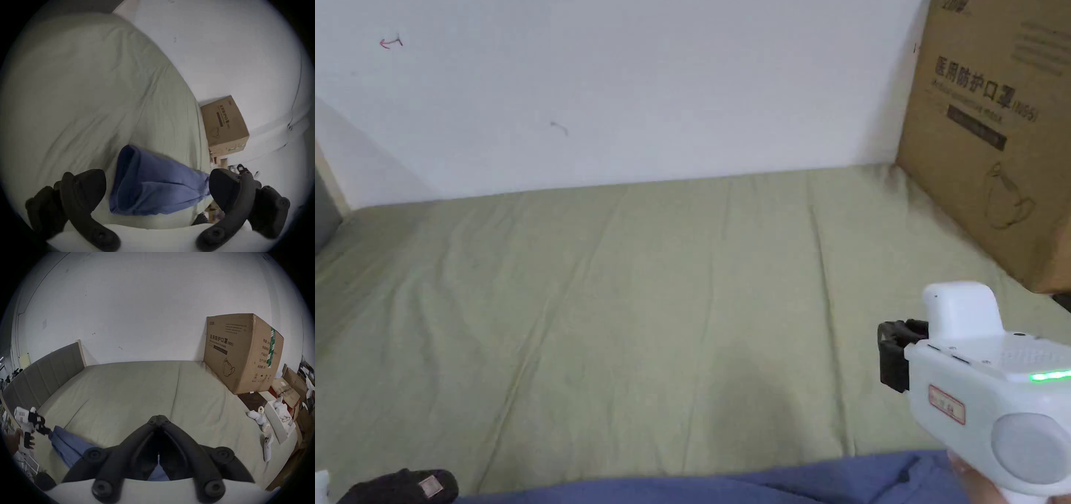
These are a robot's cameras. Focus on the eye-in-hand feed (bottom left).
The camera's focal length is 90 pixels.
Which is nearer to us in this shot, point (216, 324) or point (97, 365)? point (216, 324)
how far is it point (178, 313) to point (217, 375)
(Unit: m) 0.679 m
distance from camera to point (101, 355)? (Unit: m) 0.986 m
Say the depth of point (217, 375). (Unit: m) 0.665 m
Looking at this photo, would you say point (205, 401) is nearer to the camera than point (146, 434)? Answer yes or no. no
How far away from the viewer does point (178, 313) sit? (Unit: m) 0.750 m
